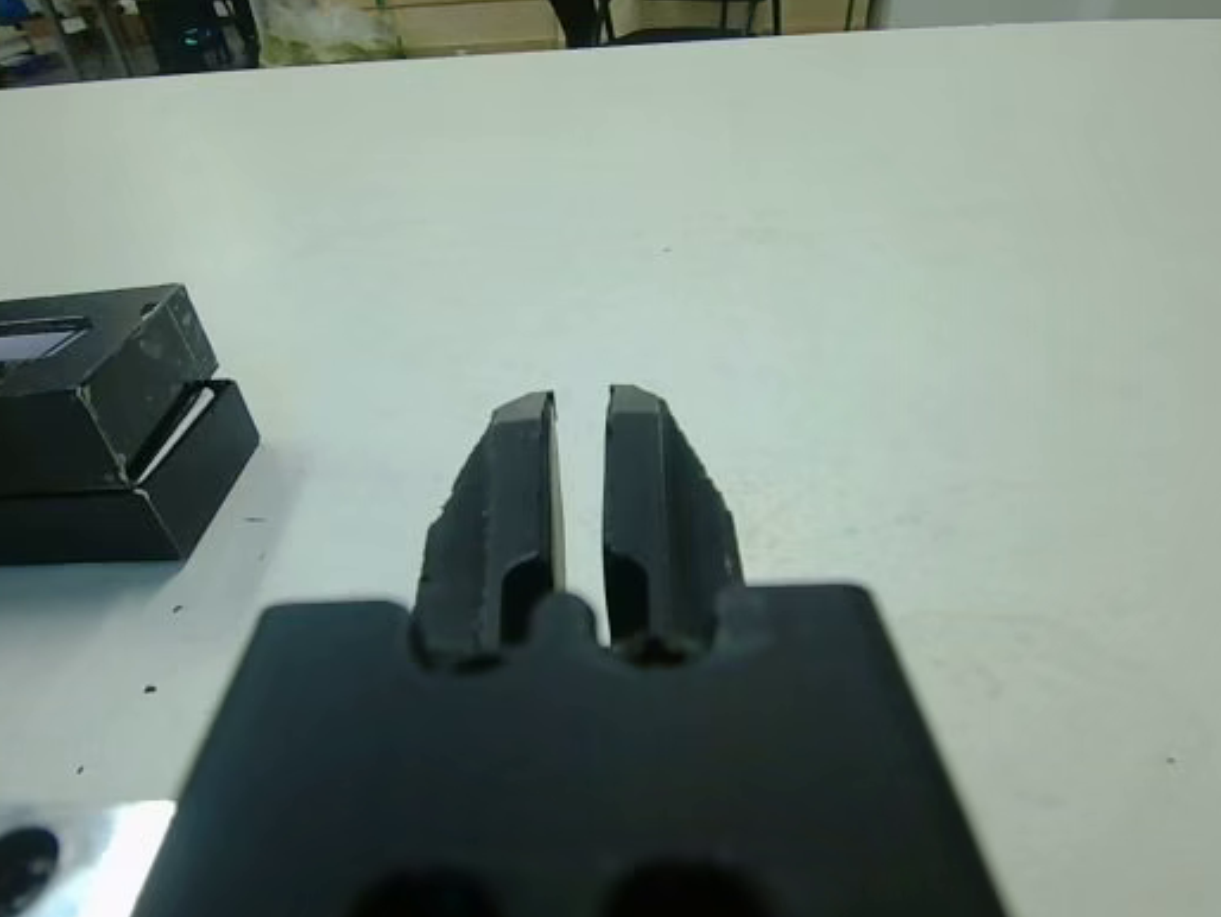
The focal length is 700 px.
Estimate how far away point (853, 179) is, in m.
0.337
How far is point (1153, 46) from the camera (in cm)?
50.0
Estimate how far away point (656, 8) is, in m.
2.552
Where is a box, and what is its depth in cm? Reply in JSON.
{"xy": [32, 431], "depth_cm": 15.1}
